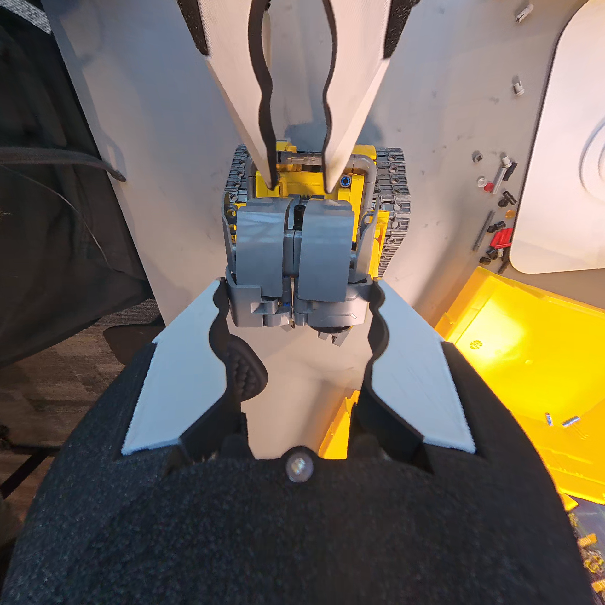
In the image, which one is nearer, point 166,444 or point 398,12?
point 166,444

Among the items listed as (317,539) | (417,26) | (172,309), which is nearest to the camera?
(317,539)

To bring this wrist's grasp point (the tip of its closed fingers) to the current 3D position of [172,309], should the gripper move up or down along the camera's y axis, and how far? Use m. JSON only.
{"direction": "down", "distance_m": 0.025}

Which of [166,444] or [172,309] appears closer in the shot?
[166,444]

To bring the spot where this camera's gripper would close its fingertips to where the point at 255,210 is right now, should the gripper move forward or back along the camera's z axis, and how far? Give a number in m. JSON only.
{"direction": "back", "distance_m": 0.032}

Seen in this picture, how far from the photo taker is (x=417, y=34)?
0.213m

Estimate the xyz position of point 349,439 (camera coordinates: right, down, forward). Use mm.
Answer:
(77, 223, 414)

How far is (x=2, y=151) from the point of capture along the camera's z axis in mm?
200

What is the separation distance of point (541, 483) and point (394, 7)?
0.482 ft

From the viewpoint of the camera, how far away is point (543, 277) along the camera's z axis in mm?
293

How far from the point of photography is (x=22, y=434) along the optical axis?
1.940 m

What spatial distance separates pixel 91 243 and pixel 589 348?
0.622 m

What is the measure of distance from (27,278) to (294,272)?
29.3cm

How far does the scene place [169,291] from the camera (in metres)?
0.359

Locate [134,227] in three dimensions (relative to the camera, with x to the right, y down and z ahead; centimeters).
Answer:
(-21.1, -9.4, 31.9)

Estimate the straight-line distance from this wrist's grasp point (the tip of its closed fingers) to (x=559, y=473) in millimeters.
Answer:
437

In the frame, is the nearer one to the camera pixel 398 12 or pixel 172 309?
pixel 398 12

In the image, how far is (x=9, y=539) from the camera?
188 mm

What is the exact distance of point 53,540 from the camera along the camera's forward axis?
4.5 cm

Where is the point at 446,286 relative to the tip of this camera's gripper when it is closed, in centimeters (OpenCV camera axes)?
(17.7, -0.5, 15.9)

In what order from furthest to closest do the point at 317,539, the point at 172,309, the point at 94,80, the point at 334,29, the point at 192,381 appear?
the point at 172,309 > the point at 94,80 > the point at 334,29 > the point at 192,381 > the point at 317,539

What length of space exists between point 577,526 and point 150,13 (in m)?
0.833

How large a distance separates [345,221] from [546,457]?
1.466 ft

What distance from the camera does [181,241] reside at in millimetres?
322

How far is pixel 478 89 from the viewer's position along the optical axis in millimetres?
225

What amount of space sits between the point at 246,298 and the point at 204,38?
0.108 m

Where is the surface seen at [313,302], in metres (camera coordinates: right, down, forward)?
(0.006, 0.000, 0.130)
